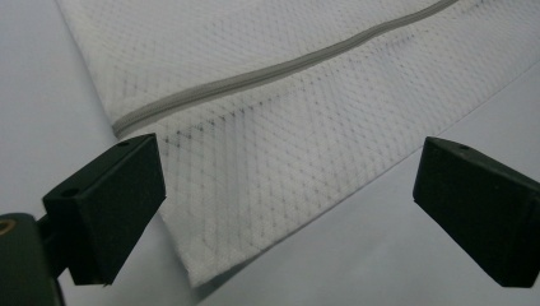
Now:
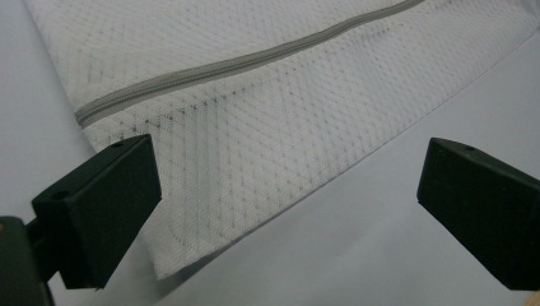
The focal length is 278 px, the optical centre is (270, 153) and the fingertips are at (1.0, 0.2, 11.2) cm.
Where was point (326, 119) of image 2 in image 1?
[353, 128]
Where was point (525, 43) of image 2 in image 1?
out of view
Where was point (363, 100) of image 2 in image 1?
[390, 108]
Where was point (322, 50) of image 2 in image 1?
[346, 59]
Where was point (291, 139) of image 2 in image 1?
[317, 149]
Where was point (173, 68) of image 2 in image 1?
[202, 80]
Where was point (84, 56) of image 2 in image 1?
[119, 72]
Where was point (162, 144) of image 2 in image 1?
[193, 155]
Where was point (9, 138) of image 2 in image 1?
[53, 150]
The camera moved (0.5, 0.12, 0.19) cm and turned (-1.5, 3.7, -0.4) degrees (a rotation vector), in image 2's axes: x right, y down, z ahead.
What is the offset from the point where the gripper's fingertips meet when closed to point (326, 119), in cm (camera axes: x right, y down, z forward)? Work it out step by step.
Same point in image 1: (353, 128)
Lens distortion: small
With the camera's turn undone = (353, 128) rotated by (1.5, -3.7, 0.4) degrees = (334, 122)
Parallax in x = 334 − 326 = 8 px, too small to triangulate
Estimated depth ≈ 16.6 cm
Right of the camera = (x − centre x) × depth ÷ focal length = (326 − 270) × 16.6 ÷ 278 = 3.3 cm
Down from the camera = (y − centre y) × depth ÷ focal length = (119 − 153) × 16.6 ÷ 278 = -2.0 cm
Offset = (right, down, depth) − fingertips = (3.3, -2.0, 16.6) − (1.0, 0.2, 11.2) = (2.3, -2.2, 5.4) cm
Between the fingers? no
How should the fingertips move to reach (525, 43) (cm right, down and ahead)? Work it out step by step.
Same point in image 1: out of view, so can't triangulate
Estimated depth ≈ 23.8 cm
Right of the camera ≈ 22.1 cm
Down from the camera ≈ -9.4 cm
Offset = (right, down, depth) − fingertips = (22.1, -9.4, 23.8) − (1.0, 0.2, 11.2) = (21.1, -9.6, 12.6) cm
Between the fingers? no
